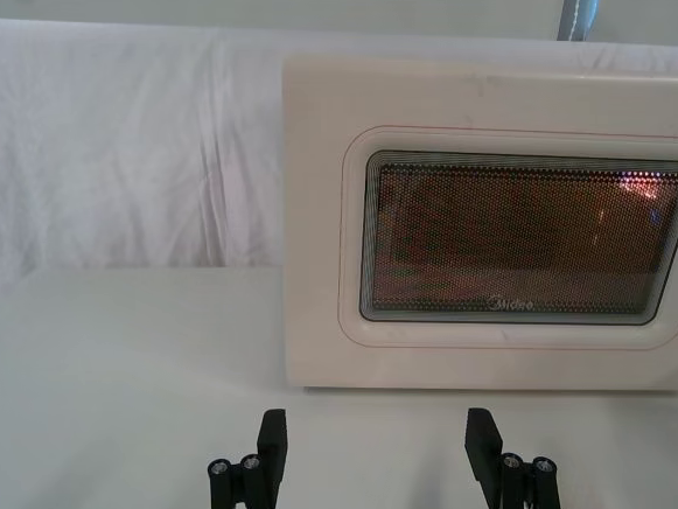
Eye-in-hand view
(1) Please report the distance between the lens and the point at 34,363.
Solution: 42.3 cm
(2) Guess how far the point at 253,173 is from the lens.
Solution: 66.4 cm
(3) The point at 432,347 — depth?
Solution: 35.8 cm
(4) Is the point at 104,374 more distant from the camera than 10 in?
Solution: yes
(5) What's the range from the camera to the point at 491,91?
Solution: 28.7 cm
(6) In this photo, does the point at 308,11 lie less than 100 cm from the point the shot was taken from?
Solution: yes
